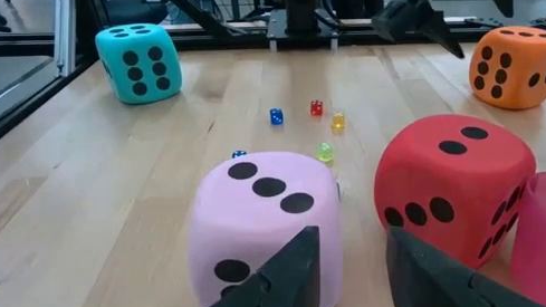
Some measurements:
Approaching the orange die @ (517, 67) to sweep it over to the small red die @ (316, 104): come at it from the right or left, in camera terms?
A: right
B: left
A

Which way would a fan aimed from the orange die @ (517, 67) at the small red die @ (316, 104) push the air, left or right as seen by the camera?
A: right
B: left
B

